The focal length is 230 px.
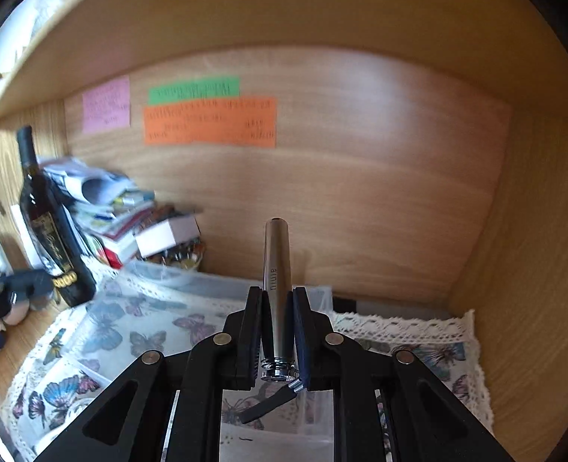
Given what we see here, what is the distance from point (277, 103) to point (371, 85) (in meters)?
0.112

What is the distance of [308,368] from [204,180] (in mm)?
294

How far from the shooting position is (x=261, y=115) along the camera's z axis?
0.251 m

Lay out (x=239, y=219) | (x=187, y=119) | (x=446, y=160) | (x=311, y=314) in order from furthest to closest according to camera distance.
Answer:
(x=239, y=219) → (x=187, y=119) → (x=446, y=160) → (x=311, y=314)

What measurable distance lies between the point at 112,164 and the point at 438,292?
61.3 centimetres

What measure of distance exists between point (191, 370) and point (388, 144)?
27.6 cm

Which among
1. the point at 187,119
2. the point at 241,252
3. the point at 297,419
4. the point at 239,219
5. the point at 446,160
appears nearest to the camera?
the point at 297,419

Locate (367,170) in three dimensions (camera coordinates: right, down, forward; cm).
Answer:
(10.1, -7.4, 26.0)

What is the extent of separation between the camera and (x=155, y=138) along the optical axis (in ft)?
0.941

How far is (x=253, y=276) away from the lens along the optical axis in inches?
14.62

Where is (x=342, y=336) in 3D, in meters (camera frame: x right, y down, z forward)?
(0.022, 0.039, 0.078)

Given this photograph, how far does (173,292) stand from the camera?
0.914 ft

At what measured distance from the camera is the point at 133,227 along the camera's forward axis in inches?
11.11

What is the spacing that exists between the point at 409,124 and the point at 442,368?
30.7 cm

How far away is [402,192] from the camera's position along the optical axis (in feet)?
0.859

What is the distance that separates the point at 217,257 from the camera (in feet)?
1.212

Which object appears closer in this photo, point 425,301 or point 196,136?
point 196,136

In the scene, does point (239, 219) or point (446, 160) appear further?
point (239, 219)

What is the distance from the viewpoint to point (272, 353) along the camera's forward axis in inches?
3.65

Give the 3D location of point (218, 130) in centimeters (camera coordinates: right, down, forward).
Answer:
(-8.3, -13.0, 26.9)

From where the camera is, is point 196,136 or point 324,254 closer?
point 196,136

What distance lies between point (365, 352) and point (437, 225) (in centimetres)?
27.6

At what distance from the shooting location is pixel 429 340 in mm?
242
